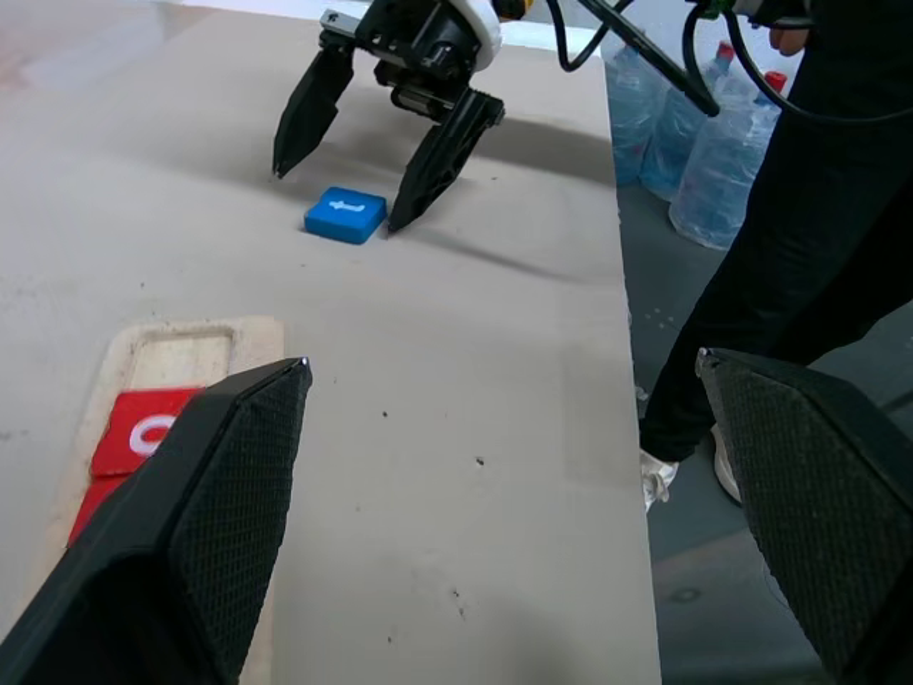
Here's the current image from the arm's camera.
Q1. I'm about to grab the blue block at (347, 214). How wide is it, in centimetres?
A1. 3.2 cm

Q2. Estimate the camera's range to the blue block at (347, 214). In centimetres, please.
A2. 26.2 cm

